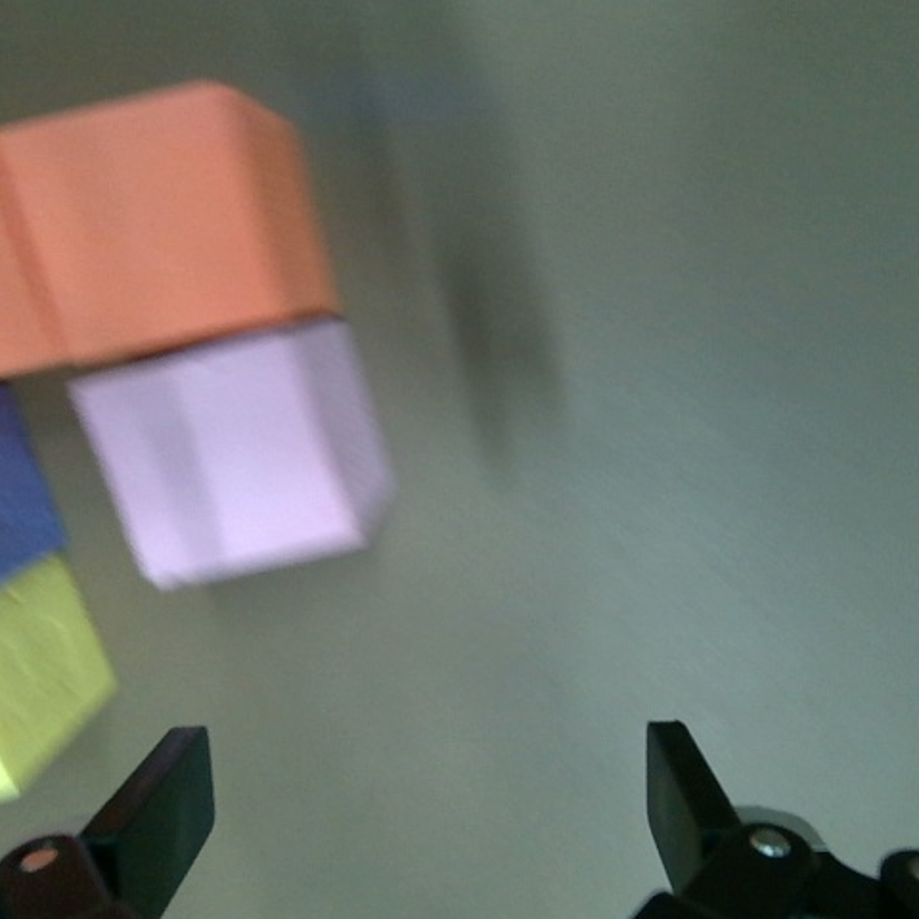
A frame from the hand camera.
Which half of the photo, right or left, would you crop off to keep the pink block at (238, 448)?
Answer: right
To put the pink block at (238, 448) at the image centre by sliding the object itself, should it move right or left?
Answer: right
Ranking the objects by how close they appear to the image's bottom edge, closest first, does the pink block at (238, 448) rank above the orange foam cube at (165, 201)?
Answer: yes
